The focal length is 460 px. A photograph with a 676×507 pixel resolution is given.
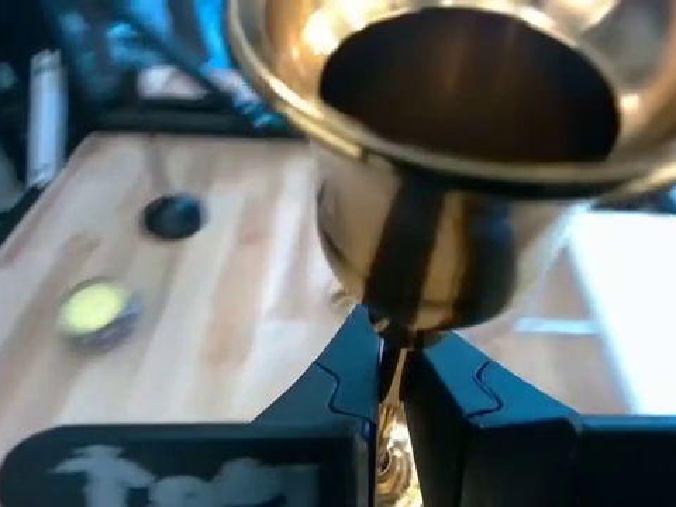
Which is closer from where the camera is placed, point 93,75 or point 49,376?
point 49,376

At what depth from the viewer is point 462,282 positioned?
66 millimetres

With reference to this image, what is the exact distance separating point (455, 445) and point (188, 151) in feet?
1.92

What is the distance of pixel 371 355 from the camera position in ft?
0.25

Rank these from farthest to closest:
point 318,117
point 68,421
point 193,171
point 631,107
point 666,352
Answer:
point 193,171 > point 68,421 > point 666,352 > point 631,107 > point 318,117

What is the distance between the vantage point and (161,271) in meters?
0.46

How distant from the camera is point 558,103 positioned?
82 mm

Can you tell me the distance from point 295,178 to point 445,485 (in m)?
0.51

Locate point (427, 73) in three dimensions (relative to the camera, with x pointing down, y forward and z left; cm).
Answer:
(-3.4, 8.6, -1.7)

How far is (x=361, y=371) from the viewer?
0.235 ft

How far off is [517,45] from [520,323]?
1.230 feet

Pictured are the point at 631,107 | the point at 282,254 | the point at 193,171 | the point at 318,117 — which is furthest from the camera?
the point at 193,171

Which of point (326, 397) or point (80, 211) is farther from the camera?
point (80, 211)

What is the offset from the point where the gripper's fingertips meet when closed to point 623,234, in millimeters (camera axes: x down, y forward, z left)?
(-31, 198, -182)

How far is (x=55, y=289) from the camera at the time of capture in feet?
1.43

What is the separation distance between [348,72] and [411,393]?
0.197 feet

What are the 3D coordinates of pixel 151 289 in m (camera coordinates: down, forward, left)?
(0.034, 0.440, 0.177)

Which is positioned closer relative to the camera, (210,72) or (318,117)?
(318,117)

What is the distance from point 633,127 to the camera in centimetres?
7.0

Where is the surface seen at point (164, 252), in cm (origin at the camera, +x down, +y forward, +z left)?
(-0.1, 47.1, 17.7)

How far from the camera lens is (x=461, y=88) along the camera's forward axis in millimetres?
87

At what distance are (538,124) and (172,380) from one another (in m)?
0.36

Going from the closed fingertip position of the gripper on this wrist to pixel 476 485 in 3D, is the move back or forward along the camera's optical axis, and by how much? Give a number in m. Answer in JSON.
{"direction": "back", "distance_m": 0.052}

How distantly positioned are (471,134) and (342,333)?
0.05 m

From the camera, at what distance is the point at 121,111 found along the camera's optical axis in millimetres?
618

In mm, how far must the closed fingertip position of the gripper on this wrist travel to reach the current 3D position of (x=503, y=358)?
322

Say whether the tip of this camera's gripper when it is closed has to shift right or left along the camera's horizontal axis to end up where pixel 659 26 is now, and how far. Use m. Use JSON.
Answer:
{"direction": "right", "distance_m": 0.037}
